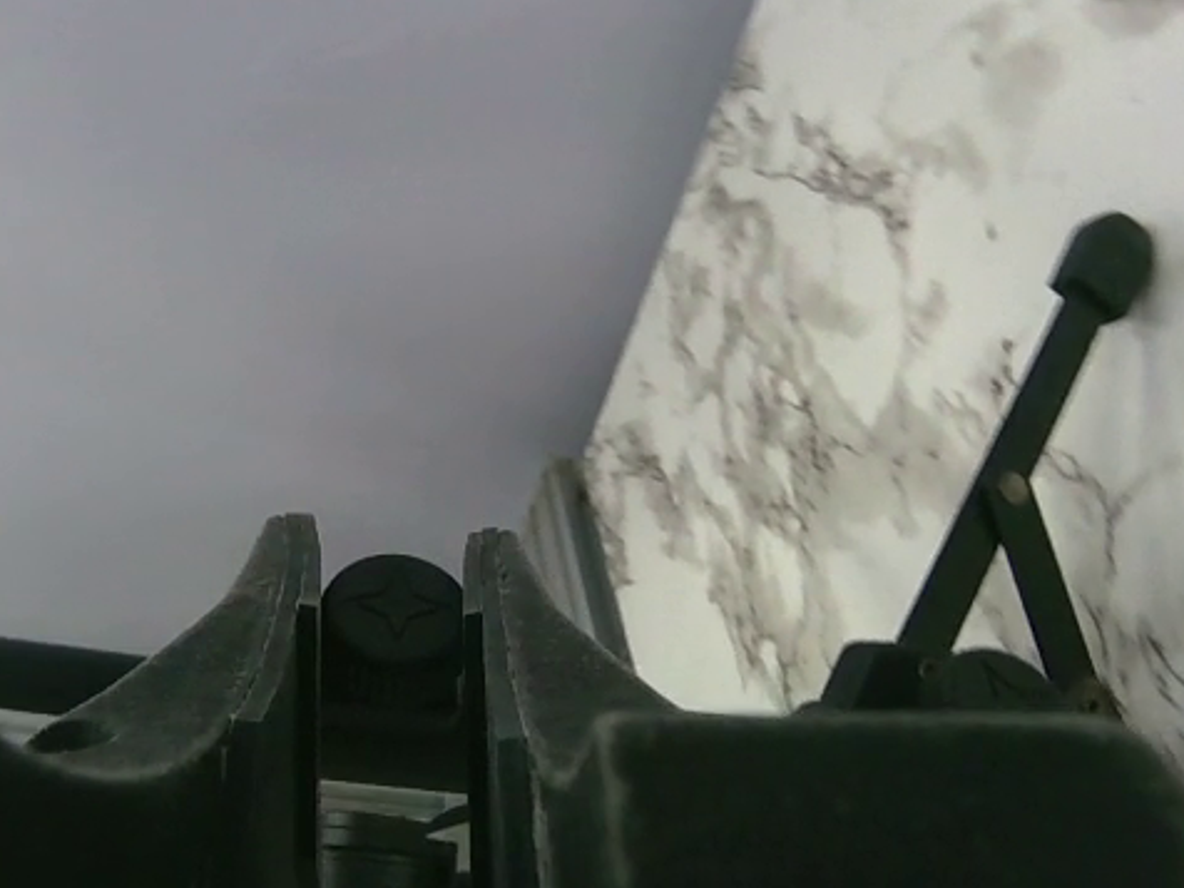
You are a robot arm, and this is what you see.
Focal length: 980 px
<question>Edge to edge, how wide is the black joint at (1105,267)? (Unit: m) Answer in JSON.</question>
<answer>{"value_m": 0.017}</answer>
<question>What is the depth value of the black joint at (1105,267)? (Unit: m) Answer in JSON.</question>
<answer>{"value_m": 0.197}</answer>
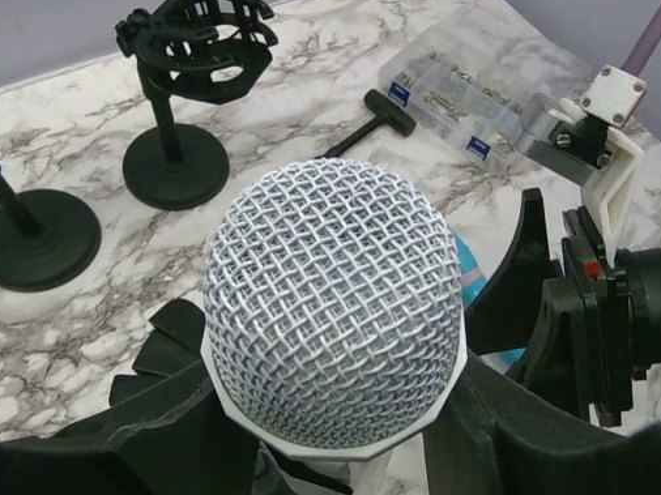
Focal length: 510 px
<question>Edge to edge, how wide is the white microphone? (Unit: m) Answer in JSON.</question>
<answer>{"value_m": 0.051}</answer>
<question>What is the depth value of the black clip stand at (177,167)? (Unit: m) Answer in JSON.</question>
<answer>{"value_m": 0.541}</answer>
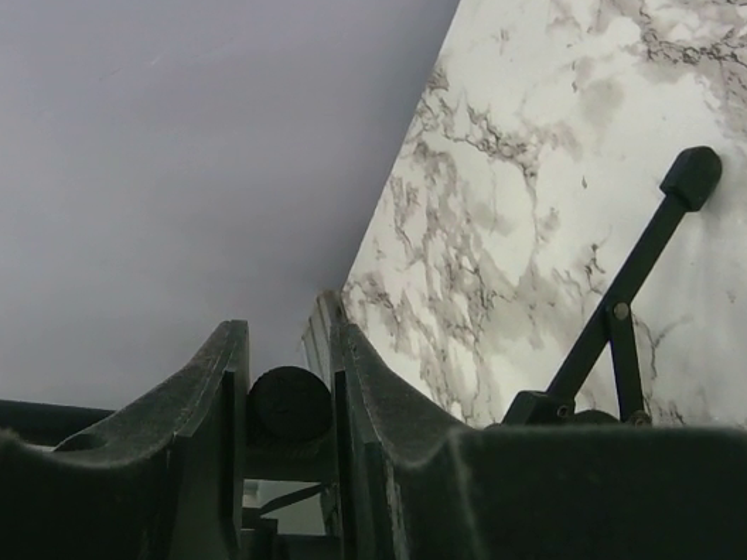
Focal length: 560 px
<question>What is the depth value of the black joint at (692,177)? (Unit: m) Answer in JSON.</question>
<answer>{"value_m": 0.192}</answer>
